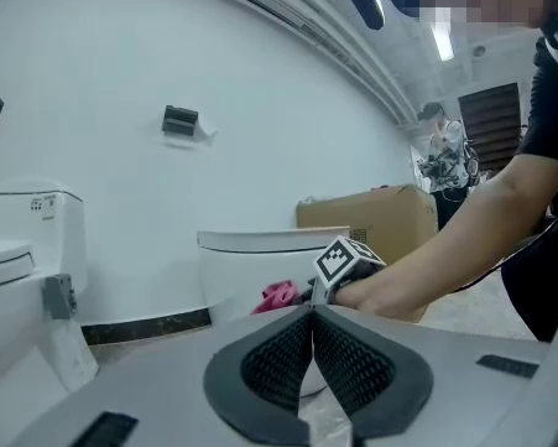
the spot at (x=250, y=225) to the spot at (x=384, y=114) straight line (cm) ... 269.4
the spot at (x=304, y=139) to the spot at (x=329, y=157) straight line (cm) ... 31.2
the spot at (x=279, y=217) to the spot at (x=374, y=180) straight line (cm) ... 145.6
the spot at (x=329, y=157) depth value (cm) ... 154.9
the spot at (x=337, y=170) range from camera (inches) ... 63.2
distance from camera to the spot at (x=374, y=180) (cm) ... 202.0
